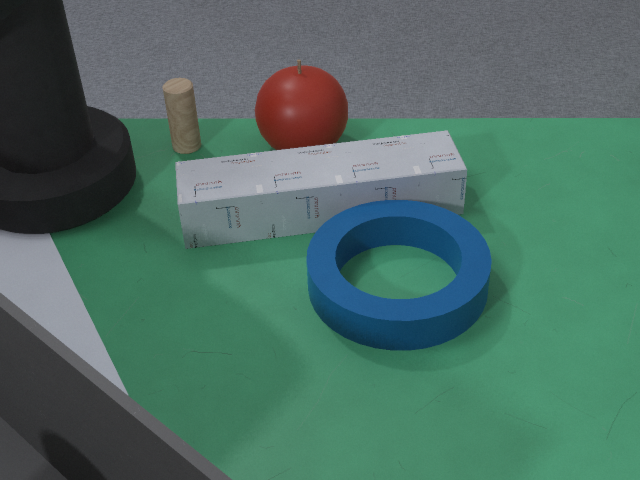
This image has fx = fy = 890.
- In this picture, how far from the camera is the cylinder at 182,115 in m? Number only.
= 0.646
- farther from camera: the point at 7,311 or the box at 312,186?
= box at 312,186
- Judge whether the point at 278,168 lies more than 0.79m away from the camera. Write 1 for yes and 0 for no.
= 0
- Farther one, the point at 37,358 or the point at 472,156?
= point at 472,156
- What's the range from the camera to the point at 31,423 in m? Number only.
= 0.436
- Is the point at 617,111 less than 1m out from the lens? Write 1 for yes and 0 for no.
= 0
